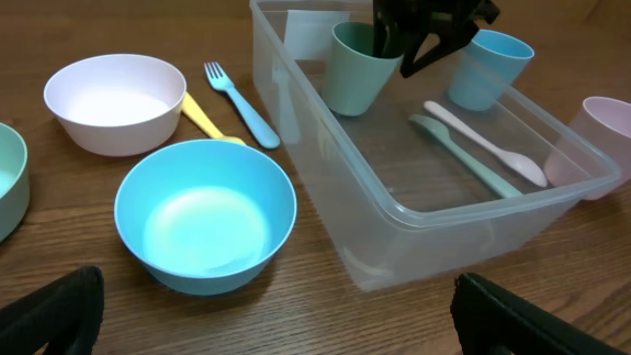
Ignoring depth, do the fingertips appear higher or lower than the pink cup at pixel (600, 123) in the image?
lower
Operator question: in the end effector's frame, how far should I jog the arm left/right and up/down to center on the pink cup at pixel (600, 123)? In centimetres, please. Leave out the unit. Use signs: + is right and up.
26.7, -3.1
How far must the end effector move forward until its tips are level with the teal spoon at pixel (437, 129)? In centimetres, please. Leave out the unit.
31.2
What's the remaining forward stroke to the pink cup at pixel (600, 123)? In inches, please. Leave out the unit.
8.1
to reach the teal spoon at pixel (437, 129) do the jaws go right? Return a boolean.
true
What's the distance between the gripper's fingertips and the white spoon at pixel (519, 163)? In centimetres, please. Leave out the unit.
27.4
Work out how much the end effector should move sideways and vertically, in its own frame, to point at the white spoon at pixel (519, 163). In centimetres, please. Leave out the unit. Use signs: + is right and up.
19.4, -5.8
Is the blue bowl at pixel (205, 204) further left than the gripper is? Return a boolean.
true
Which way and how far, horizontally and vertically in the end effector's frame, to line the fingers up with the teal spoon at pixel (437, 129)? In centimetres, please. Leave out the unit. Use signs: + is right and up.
18.0, -7.8
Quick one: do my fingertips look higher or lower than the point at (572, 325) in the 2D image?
higher
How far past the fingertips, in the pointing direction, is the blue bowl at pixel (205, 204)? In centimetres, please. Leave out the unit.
16.9
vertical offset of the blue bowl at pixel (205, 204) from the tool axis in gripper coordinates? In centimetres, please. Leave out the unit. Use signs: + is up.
-8.7
